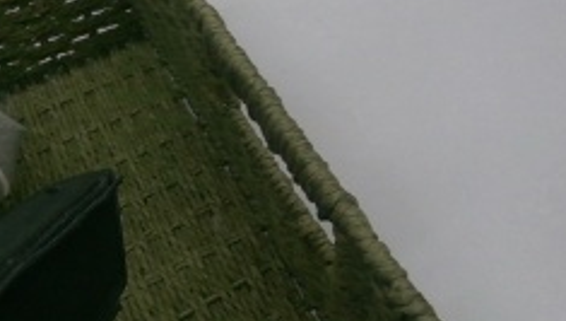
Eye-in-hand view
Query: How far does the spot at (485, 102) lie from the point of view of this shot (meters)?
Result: 0.299 m
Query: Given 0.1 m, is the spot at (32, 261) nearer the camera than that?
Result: yes
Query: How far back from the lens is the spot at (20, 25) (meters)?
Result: 0.302 m
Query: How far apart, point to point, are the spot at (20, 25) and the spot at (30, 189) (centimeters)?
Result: 9.6 cm
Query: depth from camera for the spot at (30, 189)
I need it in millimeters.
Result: 277 mm
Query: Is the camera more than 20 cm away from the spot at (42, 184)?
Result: yes
